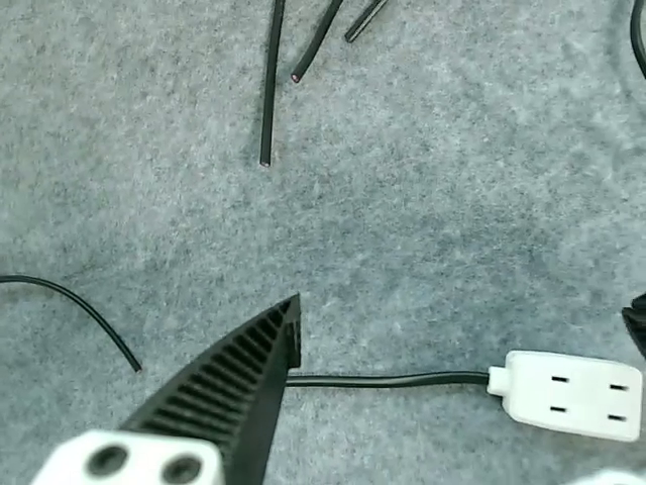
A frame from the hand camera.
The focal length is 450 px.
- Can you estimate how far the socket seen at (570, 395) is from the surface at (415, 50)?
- 172 mm
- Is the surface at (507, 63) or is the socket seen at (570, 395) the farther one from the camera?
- The surface at (507, 63)
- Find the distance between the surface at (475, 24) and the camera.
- 224 mm
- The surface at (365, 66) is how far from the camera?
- 231 mm
